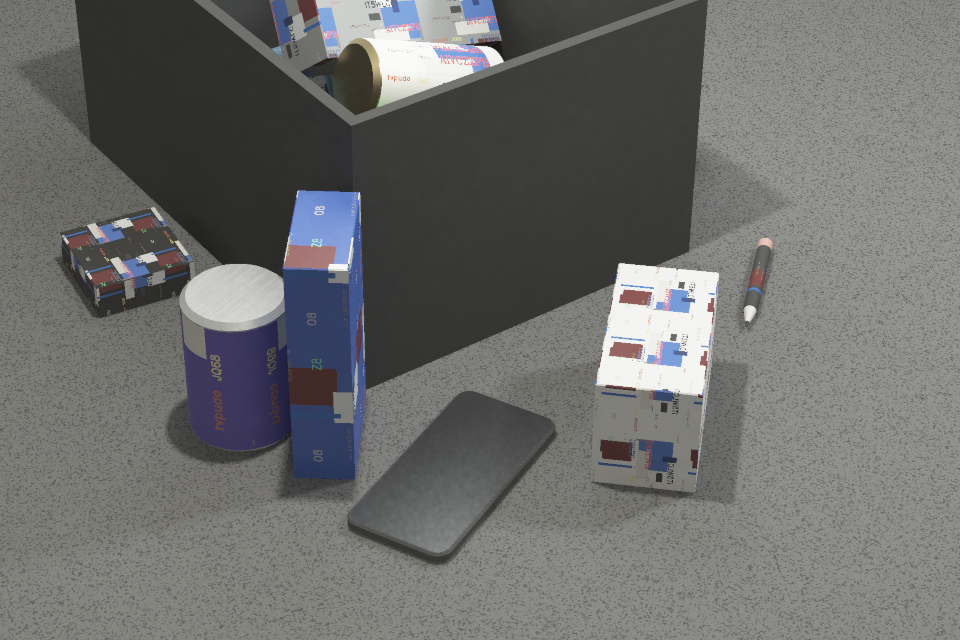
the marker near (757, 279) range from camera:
1.71 m
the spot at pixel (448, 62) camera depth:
1.71 m
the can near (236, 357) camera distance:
1.51 m
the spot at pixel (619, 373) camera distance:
1.50 m
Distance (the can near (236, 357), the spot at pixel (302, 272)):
0.10 m
